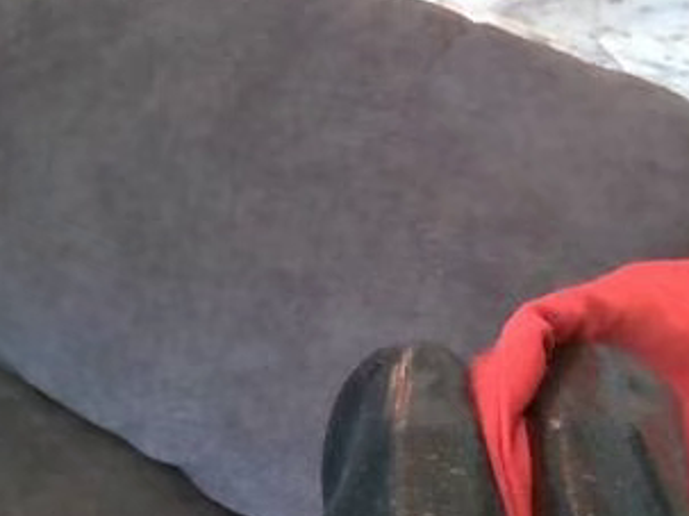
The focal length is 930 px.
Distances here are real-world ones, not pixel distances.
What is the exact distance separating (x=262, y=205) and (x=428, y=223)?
74 mm

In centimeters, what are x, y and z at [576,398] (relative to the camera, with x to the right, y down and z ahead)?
(1.9, 1.2, 7.3)

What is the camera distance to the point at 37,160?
1.477 ft

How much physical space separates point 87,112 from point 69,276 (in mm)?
80

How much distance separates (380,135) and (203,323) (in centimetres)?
10.9

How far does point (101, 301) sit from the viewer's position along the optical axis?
1.372ft

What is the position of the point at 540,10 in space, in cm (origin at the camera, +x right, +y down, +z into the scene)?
(30.7, -38.6, 144.6)

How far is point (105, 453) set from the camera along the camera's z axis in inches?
16.92

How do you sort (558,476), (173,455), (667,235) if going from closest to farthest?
(558,476)
(667,235)
(173,455)

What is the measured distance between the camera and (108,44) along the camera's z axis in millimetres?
469

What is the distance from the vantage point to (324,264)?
37.0cm

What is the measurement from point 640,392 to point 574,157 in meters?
0.308

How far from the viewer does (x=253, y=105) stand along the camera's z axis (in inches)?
16.63

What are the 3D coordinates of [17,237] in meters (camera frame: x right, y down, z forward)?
(-0.154, -0.008, 0.446)

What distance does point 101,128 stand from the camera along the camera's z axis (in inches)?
17.41

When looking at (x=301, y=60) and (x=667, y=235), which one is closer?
(x=667, y=235)

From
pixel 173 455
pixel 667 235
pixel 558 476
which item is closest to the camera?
pixel 558 476

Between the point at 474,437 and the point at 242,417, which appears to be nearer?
the point at 474,437

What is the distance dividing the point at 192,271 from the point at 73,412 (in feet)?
0.360

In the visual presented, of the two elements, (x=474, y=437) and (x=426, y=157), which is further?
(x=426, y=157)

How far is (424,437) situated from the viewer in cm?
6.9

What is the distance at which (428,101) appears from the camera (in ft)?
1.320
